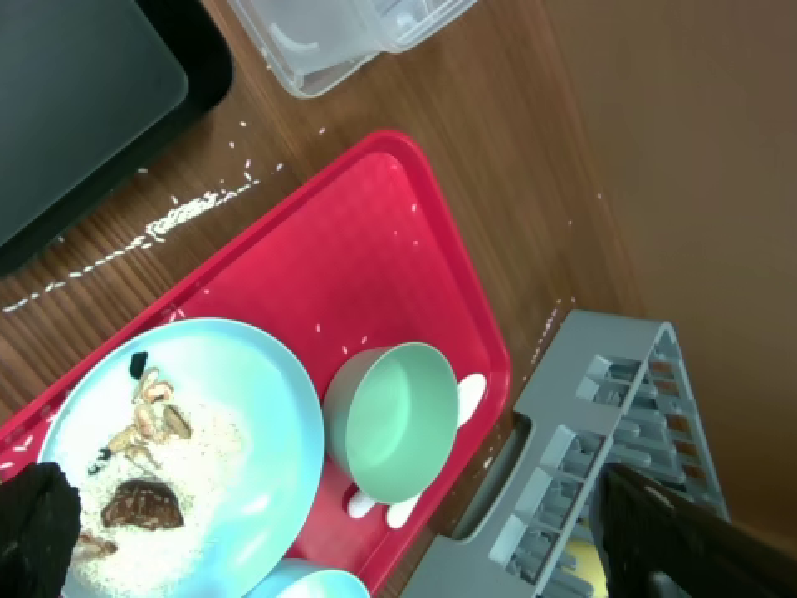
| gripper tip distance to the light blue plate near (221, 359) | 253 millimetres |
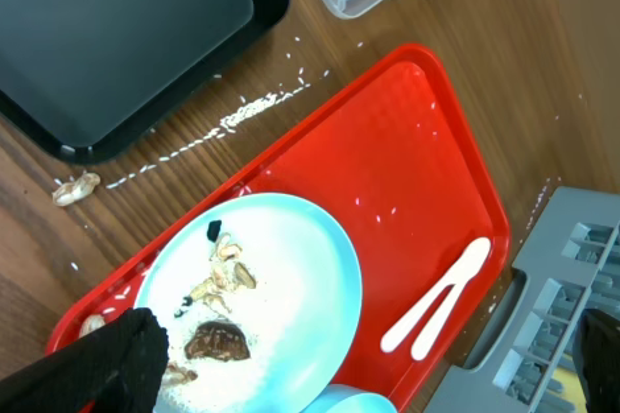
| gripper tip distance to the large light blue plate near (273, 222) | 251 millimetres |
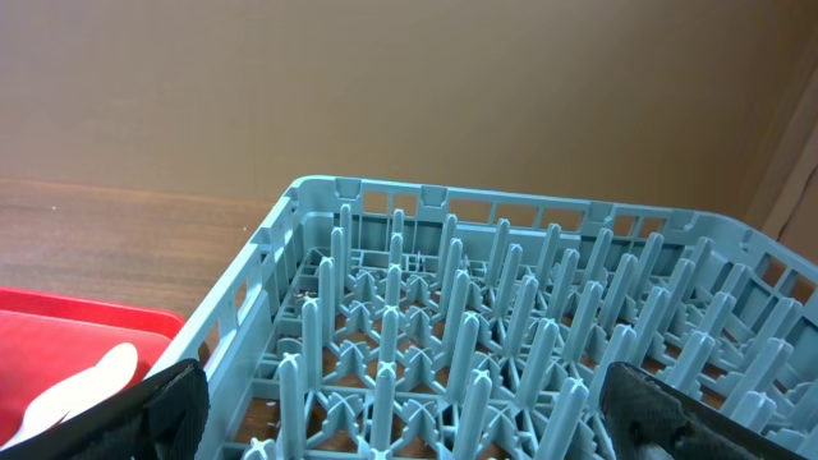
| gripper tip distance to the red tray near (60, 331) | 383 millimetres |
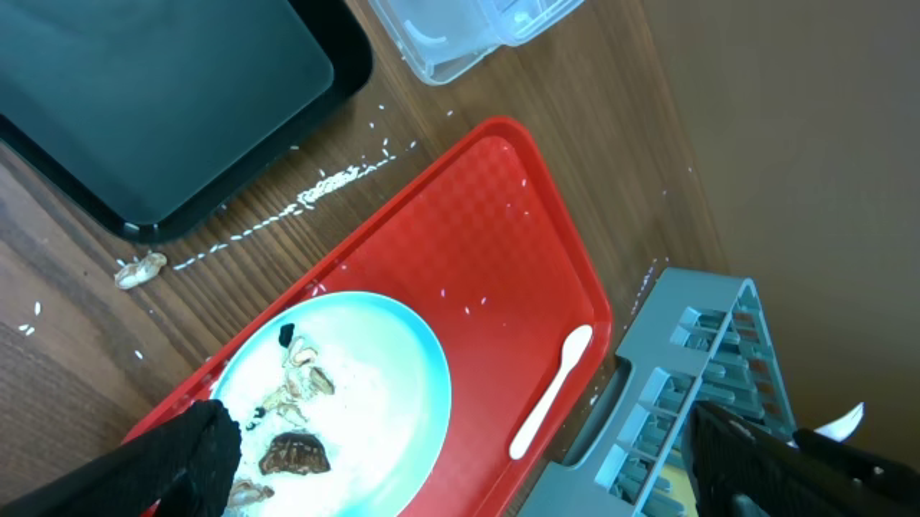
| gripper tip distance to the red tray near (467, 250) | 316 millimetres |
